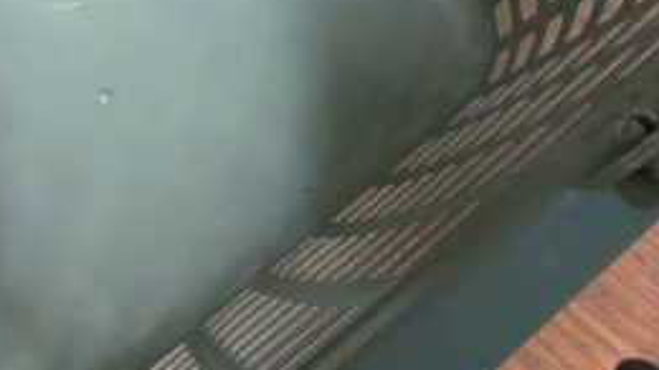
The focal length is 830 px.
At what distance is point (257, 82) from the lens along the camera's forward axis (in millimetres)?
402

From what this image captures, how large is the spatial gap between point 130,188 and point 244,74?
7.9 centimetres

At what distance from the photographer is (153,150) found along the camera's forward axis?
1.277 feet

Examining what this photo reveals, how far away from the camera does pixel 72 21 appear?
390 mm

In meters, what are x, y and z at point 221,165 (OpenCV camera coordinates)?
(-0.053, -0.009, 0.394)

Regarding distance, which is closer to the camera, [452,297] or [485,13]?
[452,297]

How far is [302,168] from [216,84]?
0.058 m

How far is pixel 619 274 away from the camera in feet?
1.434

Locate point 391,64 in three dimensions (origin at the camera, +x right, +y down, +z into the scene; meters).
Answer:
(0.029, -0.060, 0.415)

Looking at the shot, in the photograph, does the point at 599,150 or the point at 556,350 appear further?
the point at 556,350

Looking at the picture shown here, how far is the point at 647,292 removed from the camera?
0.439 meters

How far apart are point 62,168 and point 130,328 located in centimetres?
8.2

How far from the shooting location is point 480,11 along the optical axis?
42.2cm

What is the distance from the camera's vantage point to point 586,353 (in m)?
0.429

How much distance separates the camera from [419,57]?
16.44 inches

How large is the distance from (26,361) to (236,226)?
11.4 centimetres

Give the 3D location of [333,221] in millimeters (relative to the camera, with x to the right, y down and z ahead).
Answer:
(0, 16, 388)

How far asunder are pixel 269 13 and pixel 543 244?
272 mm

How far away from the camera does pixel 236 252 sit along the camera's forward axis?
0.390 meters

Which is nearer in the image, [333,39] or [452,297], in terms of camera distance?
[452,297]
